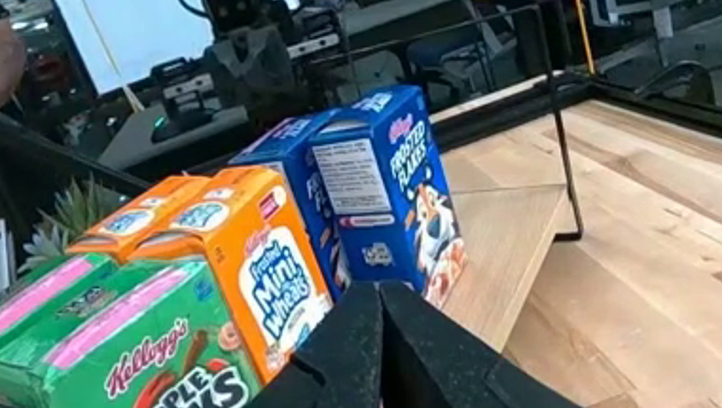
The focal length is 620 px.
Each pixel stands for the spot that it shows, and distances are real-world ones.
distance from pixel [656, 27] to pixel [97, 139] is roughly 125.8 inches
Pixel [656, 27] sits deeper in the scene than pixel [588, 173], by 115.4 inches.
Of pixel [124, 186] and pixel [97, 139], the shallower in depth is pixel [124, 186].
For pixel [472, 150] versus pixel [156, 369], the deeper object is pixel [472, 150].
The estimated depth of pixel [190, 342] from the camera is 9.1 inches.
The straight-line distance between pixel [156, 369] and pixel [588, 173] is 18.9 inches.
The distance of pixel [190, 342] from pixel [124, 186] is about 21.9 inches.
